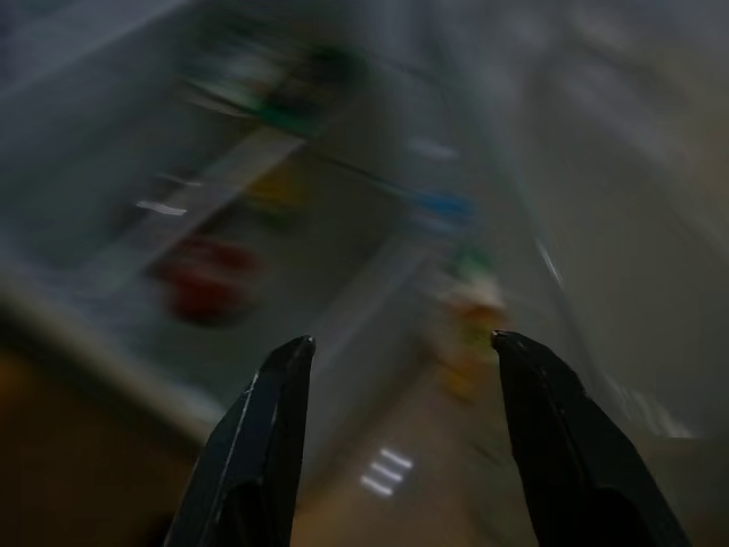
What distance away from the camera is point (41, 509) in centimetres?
86.0

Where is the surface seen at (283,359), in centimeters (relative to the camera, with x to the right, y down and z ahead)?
(-1.7, 1.9, 9.5)

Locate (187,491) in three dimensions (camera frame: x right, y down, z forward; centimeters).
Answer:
(-2.5, 3.2, 6.6)

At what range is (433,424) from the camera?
0.825 meters

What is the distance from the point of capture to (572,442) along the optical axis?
0.238 feet

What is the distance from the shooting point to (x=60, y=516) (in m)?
0.849

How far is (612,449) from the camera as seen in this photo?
0.232ft

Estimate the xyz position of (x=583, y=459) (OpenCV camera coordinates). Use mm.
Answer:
(33, 29, 69)

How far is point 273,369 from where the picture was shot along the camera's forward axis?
9.1 centimetres

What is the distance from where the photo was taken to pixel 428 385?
0.849m

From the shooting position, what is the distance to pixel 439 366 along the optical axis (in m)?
0.865

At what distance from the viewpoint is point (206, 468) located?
0.229 ft
